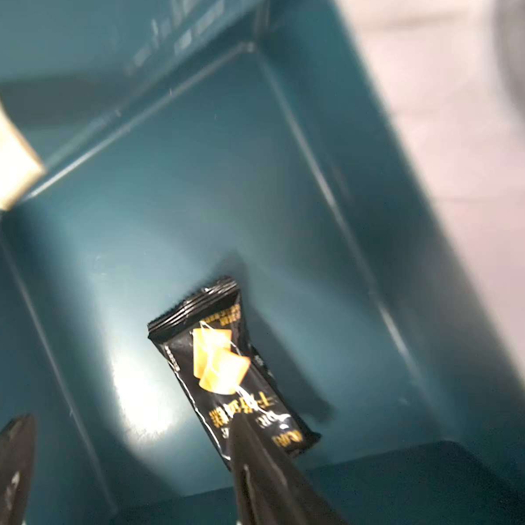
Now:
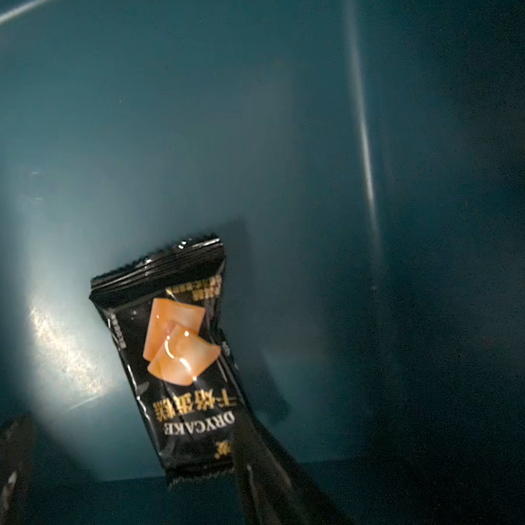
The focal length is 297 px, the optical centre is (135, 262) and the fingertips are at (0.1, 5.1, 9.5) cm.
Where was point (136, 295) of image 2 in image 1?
[181, 329]
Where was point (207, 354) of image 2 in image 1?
[241, 365]
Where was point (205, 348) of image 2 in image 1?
[238, 361]
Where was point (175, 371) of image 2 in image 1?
[221, 383]
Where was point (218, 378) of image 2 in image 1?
[254, 384]
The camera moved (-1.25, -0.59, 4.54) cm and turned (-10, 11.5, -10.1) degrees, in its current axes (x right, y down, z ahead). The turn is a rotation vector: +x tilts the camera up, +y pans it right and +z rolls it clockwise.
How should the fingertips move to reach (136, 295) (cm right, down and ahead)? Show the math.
Same point in image 1: (181, 329)
Lens distortion: small
Without the rotation = (181, 329) rotated by (10, -11.5, 10.1) degrees = (113, 277)
Shift in x = 113 - 136 = -23 px
Pixels from centre = 113 - 135 = -22 px
Depth = (focal length × move right - pixels from centre × move ahead) / shift = (297 × (-1.25) - (-22) × 4.54) / (-23) = (-371.25 - (-99.88)) / (-23) = -271.37 / (-23) = 11.8 cm
Right of the camera = (x - centre x) × depth / focal length = (136 - 135) × 11.8 / 297 = 0.0 cm
Down from the camera = (y - centre y) × depth / focal length = (295 - 262) × 11.8 / 297 = 1.3 cm
Offset = (right, down, depth) - fingertips = (0.0, 1.3, 11.8) - (0.1, 5.1, 9.5) = (-0.1, -3.8, 2.3) cm
Between the fingers? no
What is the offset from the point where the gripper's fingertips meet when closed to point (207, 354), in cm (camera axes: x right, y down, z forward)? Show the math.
Same point in image 1: (241, 365)
Lens distortion: small
Without the rotation = (241, 365) rotated by (10, -11.5, 10.1) degrees = (161, 317)
Shift in x = 161 - 207 = -46 px
Pixels from centre = 161 - 135 = 26 px
Depth = (focal length × move right - pixels from centre × move ahead) / shift = (297 × (-1.25) - 26 × 4.54) / (-46) = (-371.25 - 118.04) / (-46) = -489.29 / (-46) = 10.6 cm
Right of the camera ≈ 2.6 cm
Down from the camera ≈ 3.1 cm
Offset = (right, down, depth) - fingertips = (2.6, 3.1, 10.6) - (0.1, 5.1, 9.5) = (2.5, -2.0, 1.1) cm
Between the fingers? no
